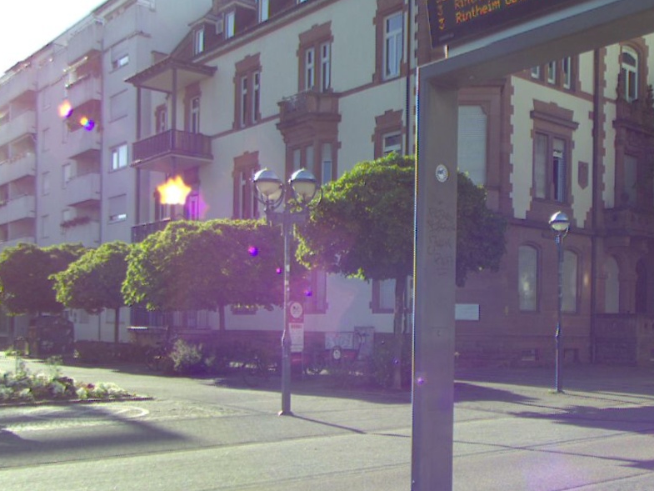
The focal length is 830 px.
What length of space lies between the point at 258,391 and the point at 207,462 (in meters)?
8.46

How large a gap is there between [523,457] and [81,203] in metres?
47.2

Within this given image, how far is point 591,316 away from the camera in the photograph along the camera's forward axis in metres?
29.8

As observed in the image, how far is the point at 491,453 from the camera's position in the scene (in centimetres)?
845

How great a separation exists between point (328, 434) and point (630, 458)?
14.7 ft

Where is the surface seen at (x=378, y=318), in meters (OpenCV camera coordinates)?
(1.83, 2.47, 28.99)

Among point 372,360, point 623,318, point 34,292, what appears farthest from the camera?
point 34,292

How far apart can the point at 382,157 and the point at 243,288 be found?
6.28m

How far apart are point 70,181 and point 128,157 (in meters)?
6.76

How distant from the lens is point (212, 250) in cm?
2330

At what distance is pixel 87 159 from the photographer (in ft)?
172

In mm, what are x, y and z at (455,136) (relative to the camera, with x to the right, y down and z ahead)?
(813, -658, 5280)

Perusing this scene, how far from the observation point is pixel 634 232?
30.9 m

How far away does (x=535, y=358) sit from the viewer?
27547 millimetres

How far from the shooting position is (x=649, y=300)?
32.6 metres

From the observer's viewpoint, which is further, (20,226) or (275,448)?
(20,226)

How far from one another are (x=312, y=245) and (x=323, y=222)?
0.59 metres

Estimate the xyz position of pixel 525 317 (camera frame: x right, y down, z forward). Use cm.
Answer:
(669, 232, 2754)

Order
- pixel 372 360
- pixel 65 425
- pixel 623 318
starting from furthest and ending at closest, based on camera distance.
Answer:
pixel 623 318 → pixel 372 360 → pixel 65 425

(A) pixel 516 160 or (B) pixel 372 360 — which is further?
(A) pixel 516 160

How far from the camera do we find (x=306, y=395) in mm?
16064

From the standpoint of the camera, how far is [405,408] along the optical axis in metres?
14.1

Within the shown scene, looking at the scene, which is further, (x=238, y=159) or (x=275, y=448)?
(x=238, y=159)
